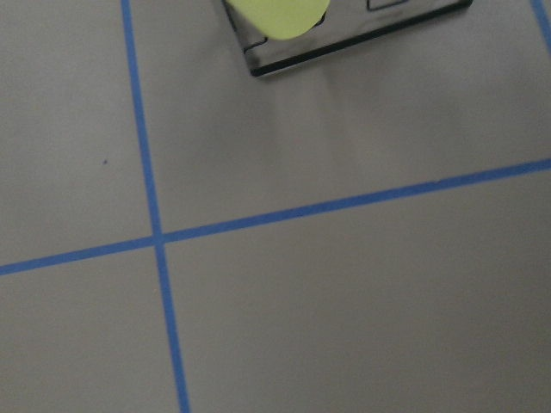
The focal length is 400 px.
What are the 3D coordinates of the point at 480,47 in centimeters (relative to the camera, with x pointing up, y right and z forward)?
(15.3, 19.6, 38.0)

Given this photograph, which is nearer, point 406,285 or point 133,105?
point 406,285

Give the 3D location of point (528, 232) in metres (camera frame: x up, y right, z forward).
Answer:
(-0.021, 0.222, 0.350)

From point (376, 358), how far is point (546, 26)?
1.141ft

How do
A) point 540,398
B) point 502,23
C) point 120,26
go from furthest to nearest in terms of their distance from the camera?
point 120,26 → point 502,23 → point 540,398

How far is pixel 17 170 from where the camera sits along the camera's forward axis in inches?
16.94

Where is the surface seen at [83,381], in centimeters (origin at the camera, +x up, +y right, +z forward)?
(-16.8, -18.6, 38.6)

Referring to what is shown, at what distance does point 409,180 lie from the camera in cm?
37.1

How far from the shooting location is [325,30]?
0.400 meters

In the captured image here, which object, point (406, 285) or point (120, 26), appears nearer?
point (406, 285)

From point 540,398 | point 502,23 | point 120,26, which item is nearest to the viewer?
point 540,398

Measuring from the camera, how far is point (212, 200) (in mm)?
394

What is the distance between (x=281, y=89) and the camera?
40.1 cm

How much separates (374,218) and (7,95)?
42.3 cm

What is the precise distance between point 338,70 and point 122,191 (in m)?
0.250

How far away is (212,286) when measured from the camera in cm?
38.2

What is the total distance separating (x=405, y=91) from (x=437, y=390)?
0.272 meters

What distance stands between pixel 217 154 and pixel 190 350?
191 millimetres

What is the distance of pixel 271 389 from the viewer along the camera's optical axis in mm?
361

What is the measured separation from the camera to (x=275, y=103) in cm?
40.0

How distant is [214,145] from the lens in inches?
15.84

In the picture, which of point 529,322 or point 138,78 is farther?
point 138,78

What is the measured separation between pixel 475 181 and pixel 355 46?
0.173 m
